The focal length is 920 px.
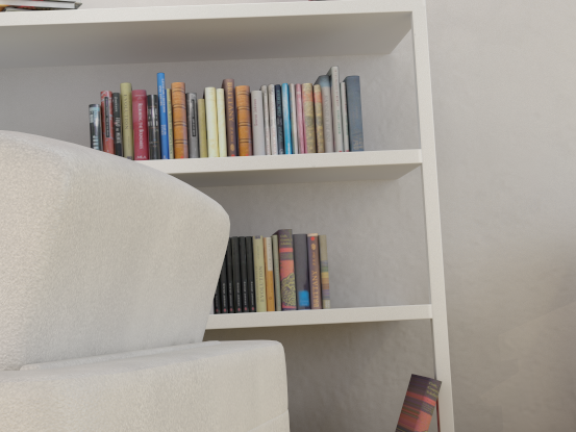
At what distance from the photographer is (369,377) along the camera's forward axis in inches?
125

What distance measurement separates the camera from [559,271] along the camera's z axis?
130 inches

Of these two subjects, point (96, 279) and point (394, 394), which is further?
point (394, 394)

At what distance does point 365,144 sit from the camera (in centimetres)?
327

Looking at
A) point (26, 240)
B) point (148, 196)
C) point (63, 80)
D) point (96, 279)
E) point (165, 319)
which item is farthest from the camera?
point (63, 80)

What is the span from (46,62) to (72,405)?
97.9 inches

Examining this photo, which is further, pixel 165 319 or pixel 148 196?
pixel 165 319

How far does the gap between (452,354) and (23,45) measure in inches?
69.6

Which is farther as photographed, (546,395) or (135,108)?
(546,395)

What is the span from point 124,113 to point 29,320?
6.34ft

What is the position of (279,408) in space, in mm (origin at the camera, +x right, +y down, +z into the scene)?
(-13, 302, 1443)

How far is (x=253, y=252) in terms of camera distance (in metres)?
2.79

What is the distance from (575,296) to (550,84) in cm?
75

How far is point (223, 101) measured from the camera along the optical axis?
9.28 ft

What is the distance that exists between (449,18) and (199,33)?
96cm

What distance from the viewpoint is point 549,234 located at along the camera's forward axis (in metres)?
3.32

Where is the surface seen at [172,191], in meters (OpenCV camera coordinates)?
(-0.16, -0.03, 1.24)

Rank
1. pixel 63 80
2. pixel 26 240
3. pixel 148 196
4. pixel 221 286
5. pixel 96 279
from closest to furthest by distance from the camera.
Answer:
1. pixel 26 240
2. pixel 96 279
3. pixel 148 196
4. pixel 221 286
5. pixel 63 80

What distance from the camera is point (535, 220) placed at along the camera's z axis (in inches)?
131

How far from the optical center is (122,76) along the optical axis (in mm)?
3191

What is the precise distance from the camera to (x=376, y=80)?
10.8 ft

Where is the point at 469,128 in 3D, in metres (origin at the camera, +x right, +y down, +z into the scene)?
(0.63, -0.30, 3.33)

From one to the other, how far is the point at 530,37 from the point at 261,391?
241cm
